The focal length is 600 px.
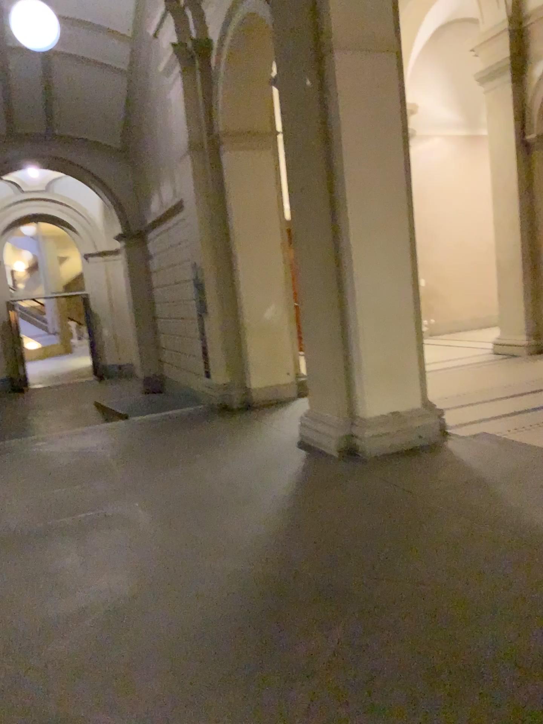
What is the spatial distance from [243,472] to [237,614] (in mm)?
2065

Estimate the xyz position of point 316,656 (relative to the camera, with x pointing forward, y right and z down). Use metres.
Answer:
(2.25, 0.17, 1.13)

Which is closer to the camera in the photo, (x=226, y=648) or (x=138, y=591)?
(x=226, y=648)

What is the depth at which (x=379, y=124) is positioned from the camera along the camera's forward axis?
15.4 ft

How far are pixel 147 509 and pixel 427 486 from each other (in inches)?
73.2

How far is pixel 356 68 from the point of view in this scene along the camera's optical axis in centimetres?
463

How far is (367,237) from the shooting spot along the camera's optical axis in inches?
185

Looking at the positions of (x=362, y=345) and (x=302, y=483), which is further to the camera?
(x=362, y=345)

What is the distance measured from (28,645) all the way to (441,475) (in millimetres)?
2722

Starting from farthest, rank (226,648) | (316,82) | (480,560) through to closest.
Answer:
1. (316,82)
2. (480,560)
3. (226,648)

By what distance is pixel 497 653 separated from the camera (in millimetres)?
2166

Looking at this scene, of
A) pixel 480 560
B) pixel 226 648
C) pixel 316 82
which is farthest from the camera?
pixel 316 82

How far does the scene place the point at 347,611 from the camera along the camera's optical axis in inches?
99.8

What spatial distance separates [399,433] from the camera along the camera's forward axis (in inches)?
188

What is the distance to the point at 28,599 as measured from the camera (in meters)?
2.92

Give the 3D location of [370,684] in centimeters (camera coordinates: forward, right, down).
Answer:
(207, 35, 114)

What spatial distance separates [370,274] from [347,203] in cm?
58

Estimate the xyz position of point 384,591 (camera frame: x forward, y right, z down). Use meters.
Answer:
(2.66, 0.51, 1.05)

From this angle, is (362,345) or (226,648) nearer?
(226,648)

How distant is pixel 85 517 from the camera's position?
395 centimetres

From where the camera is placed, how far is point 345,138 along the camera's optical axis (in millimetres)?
4641

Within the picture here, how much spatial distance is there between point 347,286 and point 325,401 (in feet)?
3.21

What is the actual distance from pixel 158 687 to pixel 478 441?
3.31 metres
